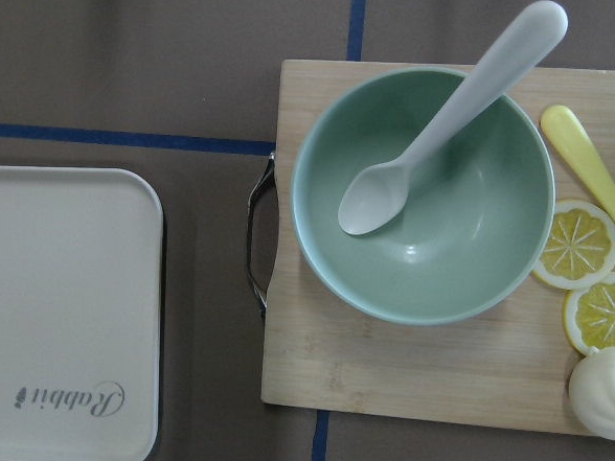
Find the depth of pixel (575, 313).
approx. 31.8 centimetres

Give the depth of pixel (386, 5) relative to the camera.
approx. 33.8 centimetres

Straight-line distance, pixel (413, 317) to pixel (191, 421)?
approx. 20.0 centimetres

What's the camera depth reading for pixel (120, 190)?
approx. 36.0 centimetres

Please report the distance between the lens and pixel (413, 317).
approx. 25.8 centimetres

